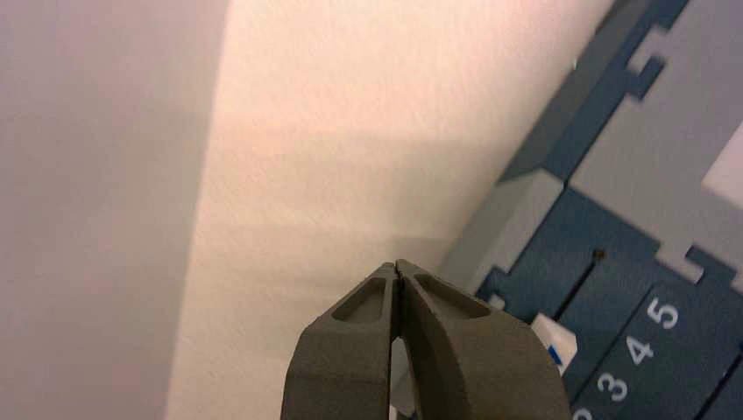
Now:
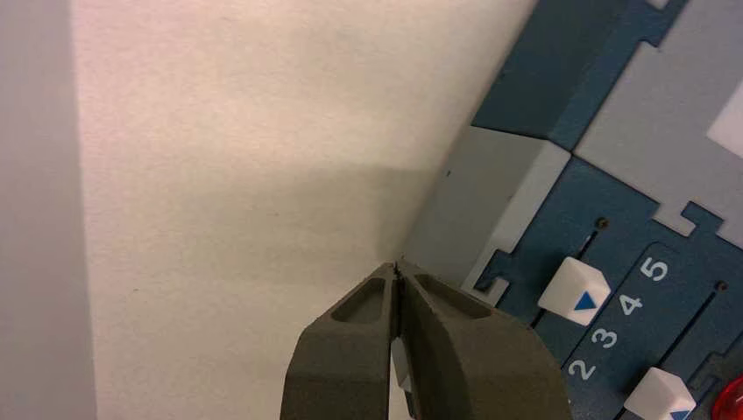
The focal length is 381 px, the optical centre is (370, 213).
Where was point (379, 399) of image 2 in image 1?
on the gripper
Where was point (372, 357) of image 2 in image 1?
on the gripper
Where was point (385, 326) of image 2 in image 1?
on the gripper
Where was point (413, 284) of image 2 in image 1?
on the gripper
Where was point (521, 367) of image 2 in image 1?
on the gripper
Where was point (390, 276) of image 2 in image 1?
on the gripper
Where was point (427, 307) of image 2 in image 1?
on the gripper
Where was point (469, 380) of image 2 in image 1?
on the gripper
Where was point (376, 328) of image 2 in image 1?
on the gripper
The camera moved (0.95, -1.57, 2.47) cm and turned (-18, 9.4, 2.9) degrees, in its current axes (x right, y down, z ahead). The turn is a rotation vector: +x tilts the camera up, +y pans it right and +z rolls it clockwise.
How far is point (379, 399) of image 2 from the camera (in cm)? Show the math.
In image 1: it moves with the camera, so can't triangulate
Depth by eye ≈ 6.9 cm
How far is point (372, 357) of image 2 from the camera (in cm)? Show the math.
In image 1: it moves with the camera, so can't triangulate
Depth by eye ≈ 7.3 cm
